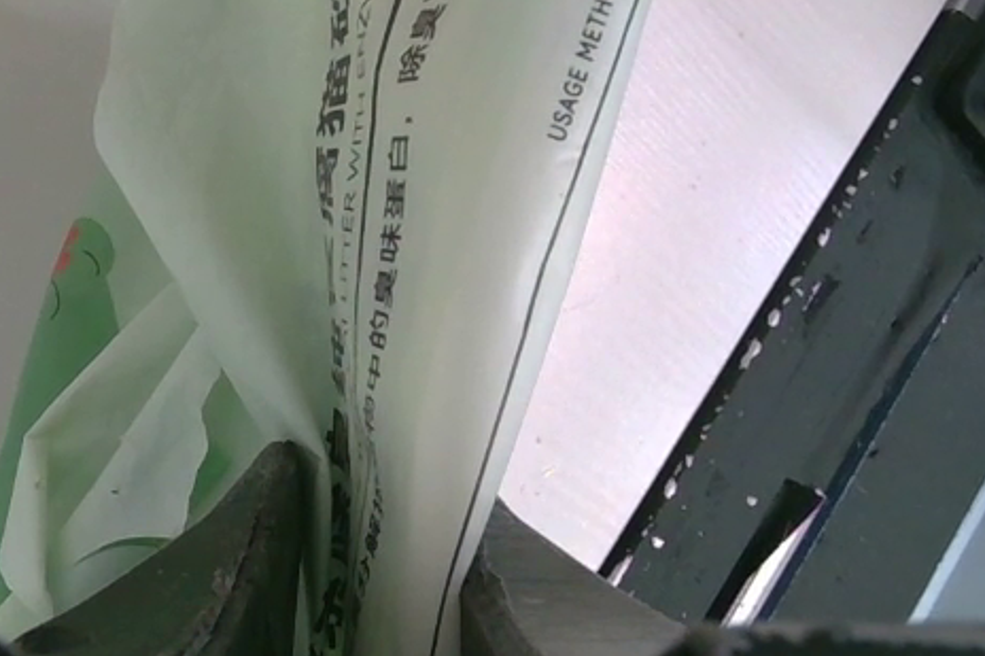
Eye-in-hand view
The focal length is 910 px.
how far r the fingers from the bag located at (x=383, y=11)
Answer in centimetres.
7.2 centimetres

